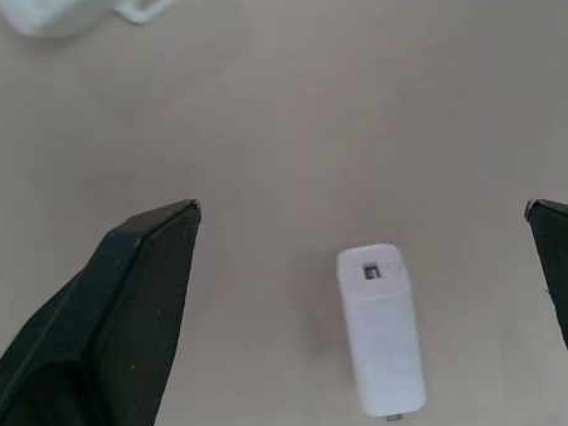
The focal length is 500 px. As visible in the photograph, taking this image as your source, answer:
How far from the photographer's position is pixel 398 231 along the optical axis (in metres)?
0.177

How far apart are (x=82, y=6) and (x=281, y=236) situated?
0.097m

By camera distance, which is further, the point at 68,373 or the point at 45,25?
the point at 45,25

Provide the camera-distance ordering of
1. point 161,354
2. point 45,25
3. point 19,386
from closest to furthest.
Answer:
point 19,386 < point 161,354 < point 45,25

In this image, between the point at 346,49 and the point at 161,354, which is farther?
the point at 346,49

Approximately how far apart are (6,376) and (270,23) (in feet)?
0.425

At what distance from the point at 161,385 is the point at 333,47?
11.9 centimetres

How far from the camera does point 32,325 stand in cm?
6.5

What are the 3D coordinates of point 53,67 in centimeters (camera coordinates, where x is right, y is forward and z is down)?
(-7.6, 16.5, -4.8)

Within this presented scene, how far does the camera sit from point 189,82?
16.7 centimetres

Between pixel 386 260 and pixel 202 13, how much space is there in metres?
0.100

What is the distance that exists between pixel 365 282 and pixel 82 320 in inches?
4.08

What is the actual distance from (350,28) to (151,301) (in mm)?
116

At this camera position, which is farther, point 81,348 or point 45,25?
point 45,25

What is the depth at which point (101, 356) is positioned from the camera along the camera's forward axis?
0.207 feet

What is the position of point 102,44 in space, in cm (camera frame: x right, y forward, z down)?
(-5.9, 16.2, -5.5)

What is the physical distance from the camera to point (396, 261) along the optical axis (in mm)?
160

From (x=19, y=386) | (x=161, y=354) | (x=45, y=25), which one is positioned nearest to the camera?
(x=19, y=386)

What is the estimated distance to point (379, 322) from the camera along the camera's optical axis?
15.4cm

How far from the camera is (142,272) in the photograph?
7.4 cm

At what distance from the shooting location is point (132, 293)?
0.070 meters

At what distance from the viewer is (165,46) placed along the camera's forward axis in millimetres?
162

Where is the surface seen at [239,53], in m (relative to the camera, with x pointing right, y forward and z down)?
(-0.014, 0.163, -0.053)
